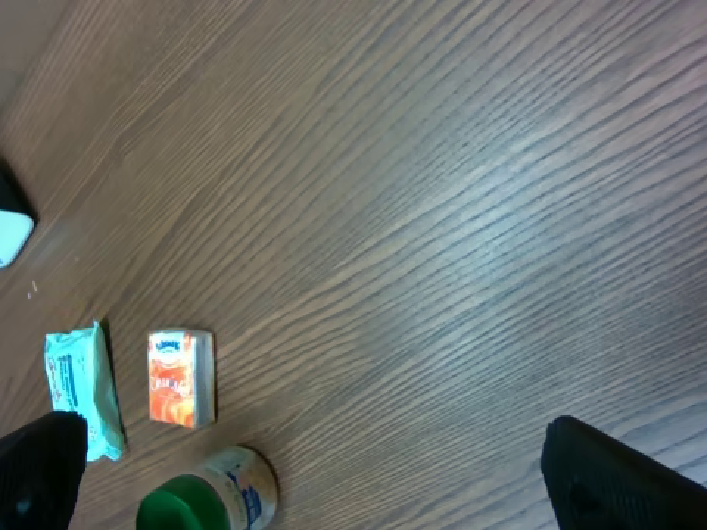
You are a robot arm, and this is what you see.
1. Say the depth of pixel column 408, row 467.
a: 69.6cm b: 32.5cm
b
2. How much depth separates pixel column 178, row 242 from pixel column 65, row 264?
a: 4.5cm b: 2.0cm c: 3.0cm d: 6.7cm
d
3. Is pixel column 508, row 78 located more distant from the camera compared to pixel column 224, row 117?
a: No b: Yes
a
4. Determine the distance from pixel column 293, row 131 to pixel column 508, row 78.
a: 1.8cm b: 3.6cm c: 15.0cm d: 7.4cm
c
5. More than 50cm between the camera and pixel column 293, row 131?
a: Yes b: No
b
6. How far away from the viewer does pixel column 64, row 215 sit?
a: 89.1cm b: 46.9cm
b
7. How far apart are pixel column 65, row 264 and pixel column 408, row 467 in real space, point to point?
a: 80.7cm b: 39.0cm c: 18.8cm
b
